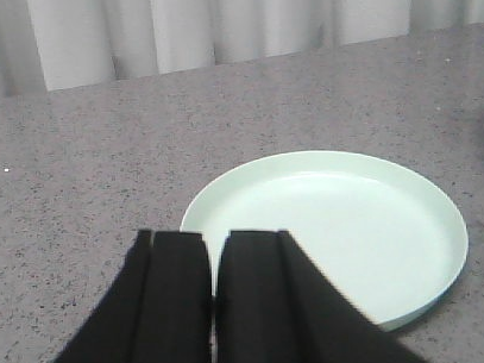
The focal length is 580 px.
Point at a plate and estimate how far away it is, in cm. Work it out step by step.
Pixel: (379, 230)
Edges: (195, 197), (464, 264)
Size in the image = √((464 − 195)² + (264 − 197)²) = 277 px
Actual size ≈ 18.5 cm
Depth = focal length × actual size / size in the image = 580 × 18.5 / 277 = 38.7 cm
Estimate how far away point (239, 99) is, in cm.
62.8
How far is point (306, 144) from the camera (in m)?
0.528
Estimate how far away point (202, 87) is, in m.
0.668
